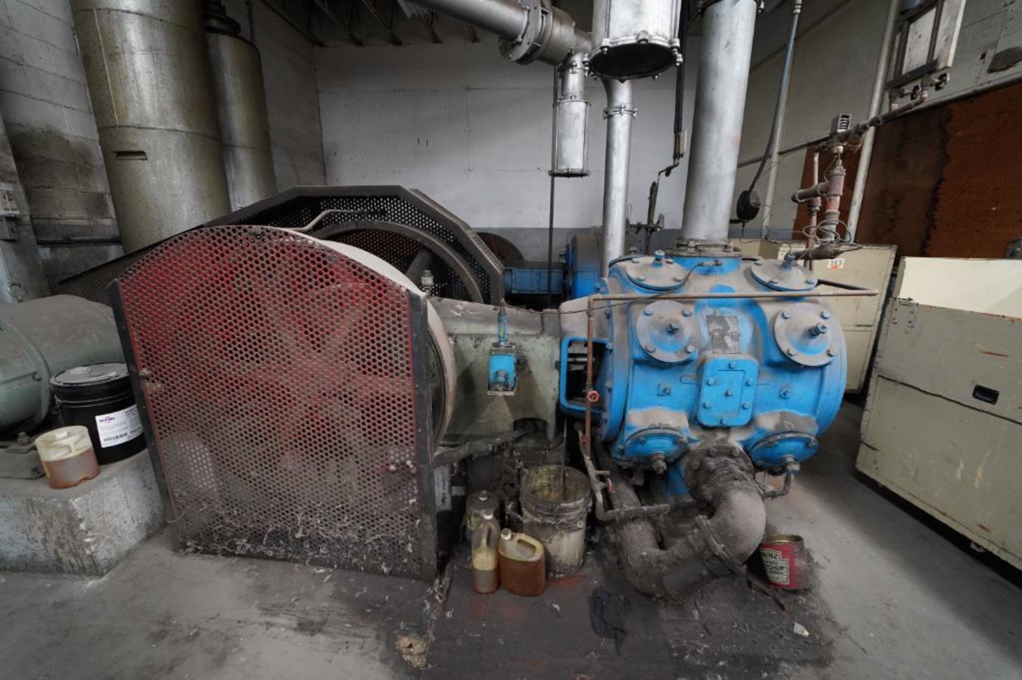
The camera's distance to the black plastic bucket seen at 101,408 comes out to 1.66 m.
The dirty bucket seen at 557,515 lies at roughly 1.61 m from the camera.
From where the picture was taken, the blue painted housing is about 1.64 m away.
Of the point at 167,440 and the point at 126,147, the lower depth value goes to the point at 167,440.
